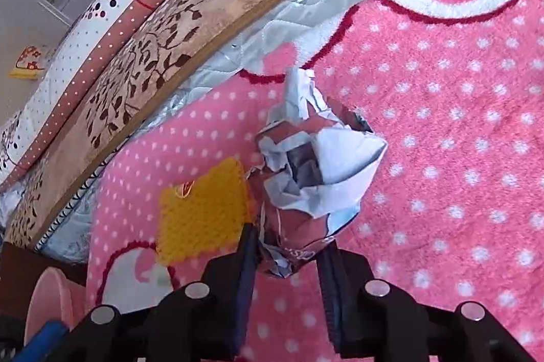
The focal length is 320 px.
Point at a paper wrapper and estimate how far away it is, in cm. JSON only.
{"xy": [322, 154], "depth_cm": 8.3}
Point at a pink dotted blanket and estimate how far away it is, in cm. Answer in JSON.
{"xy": [510, 196], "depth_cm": 10.7}
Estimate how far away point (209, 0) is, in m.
0.412
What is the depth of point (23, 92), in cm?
130.7
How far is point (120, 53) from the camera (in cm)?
58.2
